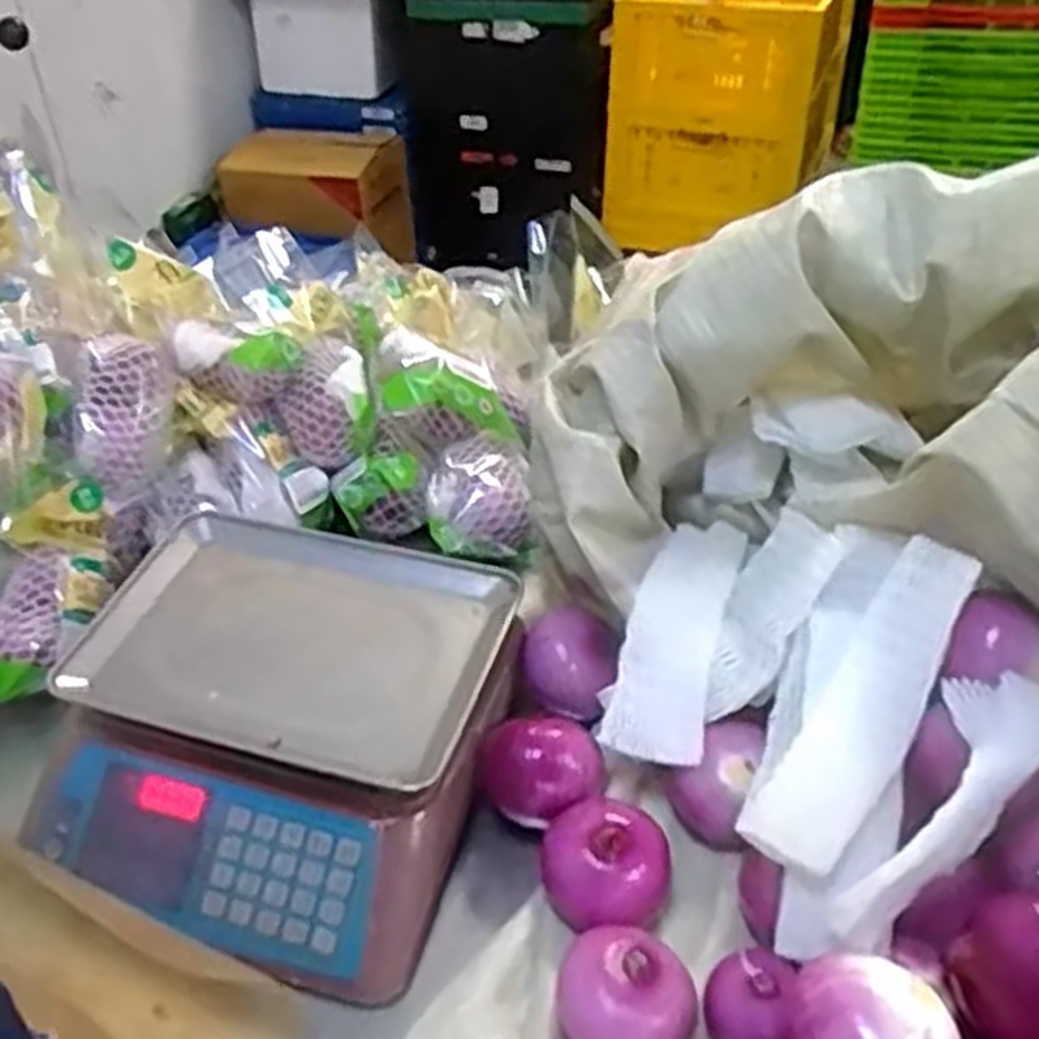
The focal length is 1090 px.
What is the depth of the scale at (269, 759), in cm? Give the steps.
Opposite edges: (338, 535), (199, 943)
Real size ~ 34.7 cm
Apparent size = sqrt((338 - 199)**2 + (943 - 535)**2) = 431 px
Distance from the camera = focal length * real size / apparent size = 1090 * 34.7 / 431 = 87.8 cm
